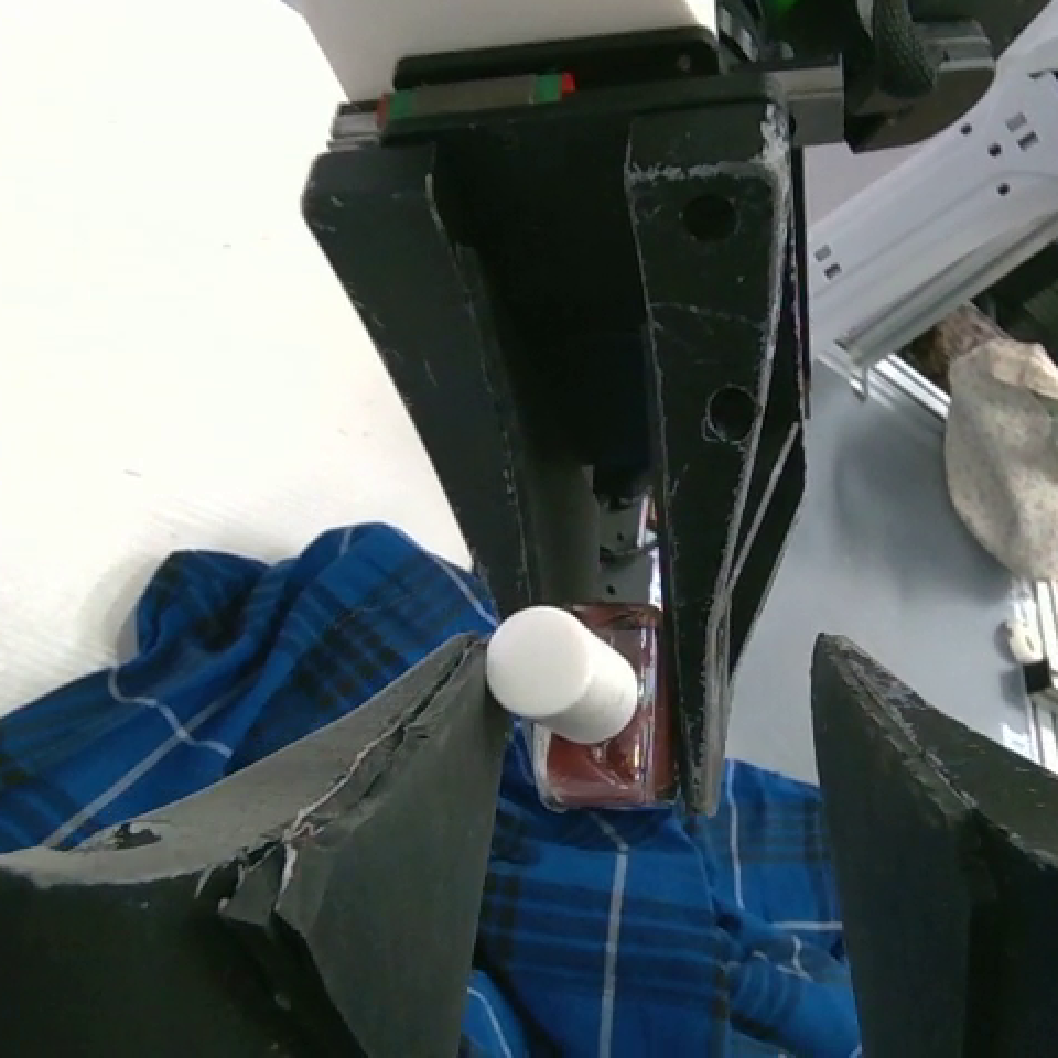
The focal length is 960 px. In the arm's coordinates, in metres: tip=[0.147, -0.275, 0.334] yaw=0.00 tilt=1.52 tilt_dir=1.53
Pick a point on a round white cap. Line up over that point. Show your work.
Round white cap: pixel (560, 677)
Spot straight below the gripper: (635, 669)
Gap right in the image ~ -0.020 m
Gap up in the image ~ -0.012 m
Image right, in the arm's axes = (cos(yaw), sin(yaw)) = (cos(0.00), sin(0.00)) = (1.000, 0.000)
Image up, in the arm's axes = (-sin(yaw), cos(yaw)) = (0.000, 1.000)
Move = gap right * image right + gap up * image up = -0.020 * (1.000, 0.000) + (-0.012) * (0.000, 1.000) = (-0.020, -0.012) m
Goal = tip + move = (0.147, -0.275) + (-0.020, -0.012) = (0.127, -0.287) m
Distance to move = sqrt((-0.020)**2 + (-0.012)**2) = 0.023 m
Lined up before the move (within 0.02 m)? 0.023 >= 0.02, so no
